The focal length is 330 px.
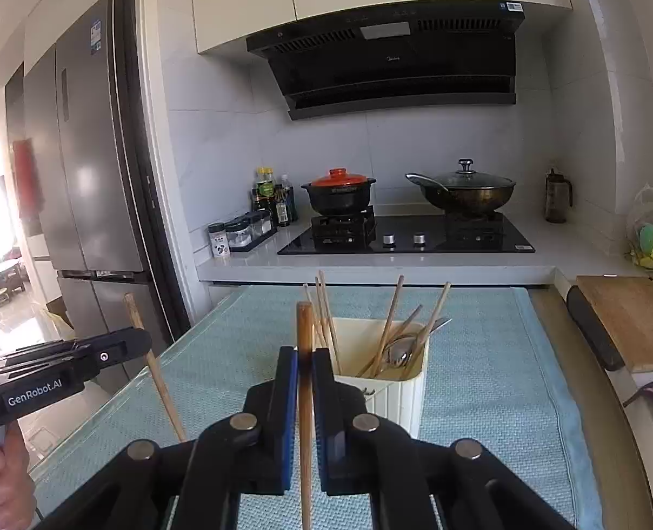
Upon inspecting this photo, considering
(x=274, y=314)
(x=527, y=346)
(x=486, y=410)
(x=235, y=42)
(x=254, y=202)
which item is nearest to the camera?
(x=486, y=410)

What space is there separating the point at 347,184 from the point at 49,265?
7.267 ft

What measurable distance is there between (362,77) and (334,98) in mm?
151

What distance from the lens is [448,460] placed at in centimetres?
6.5

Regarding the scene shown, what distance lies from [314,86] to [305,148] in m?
0.298

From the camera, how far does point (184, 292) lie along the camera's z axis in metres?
0.961

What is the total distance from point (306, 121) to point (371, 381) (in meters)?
1.209

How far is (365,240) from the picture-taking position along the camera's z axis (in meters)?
1.017

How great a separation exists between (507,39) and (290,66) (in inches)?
30.62

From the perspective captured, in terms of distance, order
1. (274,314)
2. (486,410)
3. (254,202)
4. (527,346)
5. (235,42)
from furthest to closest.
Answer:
(254,202), (235,42), (274,314), (527,346), (486,410)

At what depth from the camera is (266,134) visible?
1.363 metres

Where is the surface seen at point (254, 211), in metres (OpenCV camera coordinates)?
(-0.269, -0.203, 1.224)

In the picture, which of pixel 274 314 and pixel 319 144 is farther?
pixel 319 144

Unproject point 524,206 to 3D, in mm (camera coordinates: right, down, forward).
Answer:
(797, -233, 1152)

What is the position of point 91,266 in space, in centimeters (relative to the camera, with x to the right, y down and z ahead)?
(-96.6, 0.5, 112.1)

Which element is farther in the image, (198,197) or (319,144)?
(319,144)

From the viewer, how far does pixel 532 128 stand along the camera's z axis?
1035mm

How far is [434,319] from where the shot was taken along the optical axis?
0.390m

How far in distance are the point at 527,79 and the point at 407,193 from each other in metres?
0.714

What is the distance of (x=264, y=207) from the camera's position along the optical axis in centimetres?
130.7

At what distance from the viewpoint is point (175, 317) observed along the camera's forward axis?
100.8 cm

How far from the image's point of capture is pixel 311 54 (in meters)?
0.997

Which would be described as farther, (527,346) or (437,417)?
(527,346)
